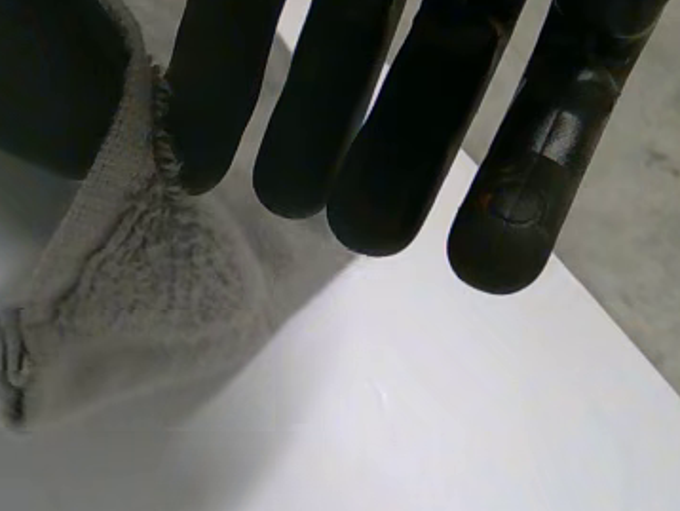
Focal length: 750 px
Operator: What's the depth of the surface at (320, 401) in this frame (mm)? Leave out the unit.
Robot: 282
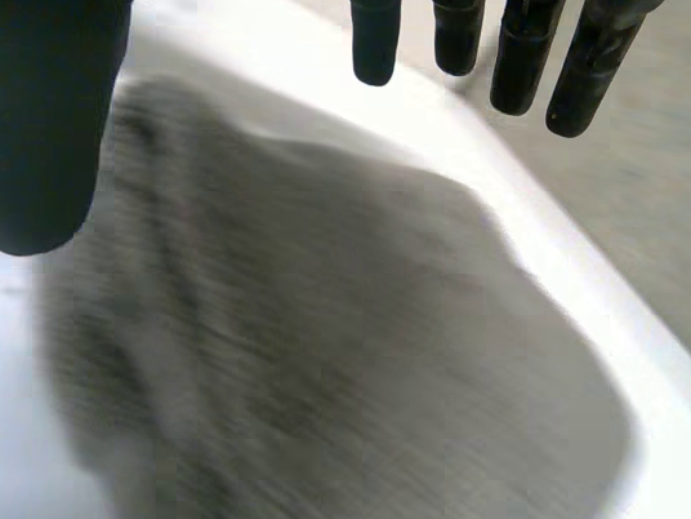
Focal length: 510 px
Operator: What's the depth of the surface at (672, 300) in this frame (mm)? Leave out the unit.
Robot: 614
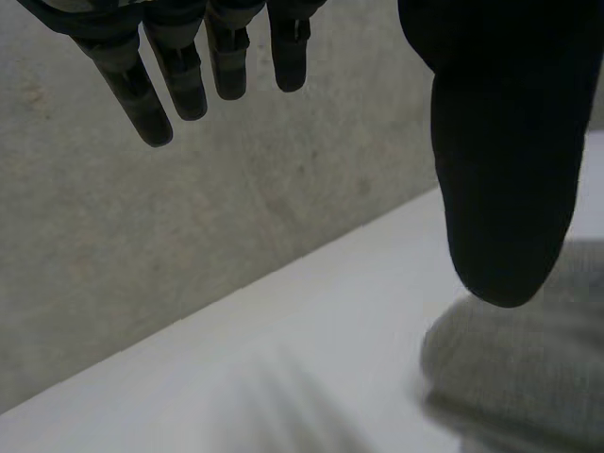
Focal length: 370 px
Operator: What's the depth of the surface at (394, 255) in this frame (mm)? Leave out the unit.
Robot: 549
